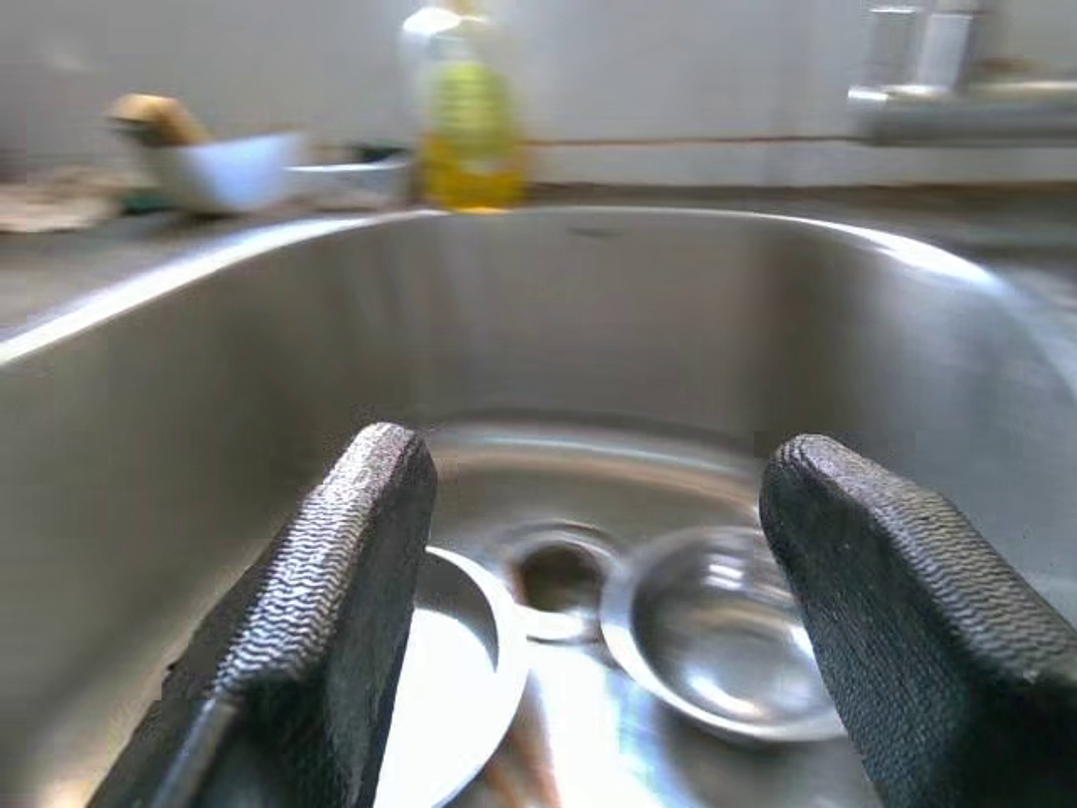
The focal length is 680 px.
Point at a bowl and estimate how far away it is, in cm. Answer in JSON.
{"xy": [700, 623], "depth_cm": 38.4}
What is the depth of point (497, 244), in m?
0.50
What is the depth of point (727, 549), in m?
0.40
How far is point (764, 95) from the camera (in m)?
0.46
